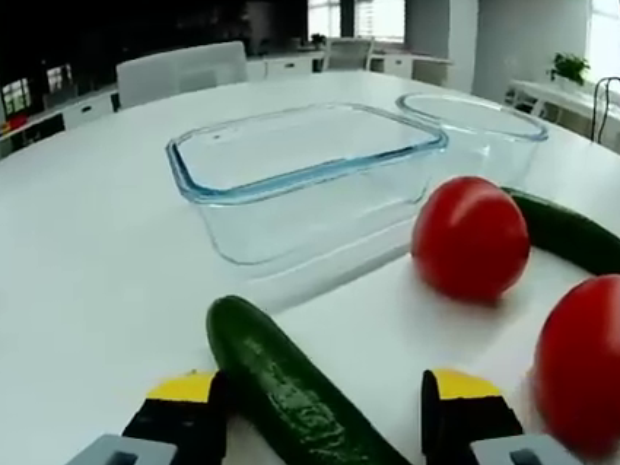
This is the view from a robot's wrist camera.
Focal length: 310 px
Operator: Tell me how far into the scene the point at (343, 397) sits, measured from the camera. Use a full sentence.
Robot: As far as I can tell, the point at (343, 397) is 8.9 centimeters from the camera.
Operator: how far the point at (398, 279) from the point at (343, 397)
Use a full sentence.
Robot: The 3D distance between the point at (398, 279) and the point at (343, 397) comes to 9.8 centimeters.
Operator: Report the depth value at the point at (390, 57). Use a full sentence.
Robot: The distance from the camera to the point at (390, 57) is 251.8 centimeters.
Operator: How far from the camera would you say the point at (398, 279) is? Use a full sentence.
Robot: The point at (398, 279) sits 17.4 centimeters from the camera.
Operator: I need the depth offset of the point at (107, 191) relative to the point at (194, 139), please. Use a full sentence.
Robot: Taking the point at (194, 139) as the reference, the point at (107, 191) is farther away by 6.8 centimeters.
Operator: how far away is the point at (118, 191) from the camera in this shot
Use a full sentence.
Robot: The camera is separated from the point at (118, 191) by 29.6 centimeters.
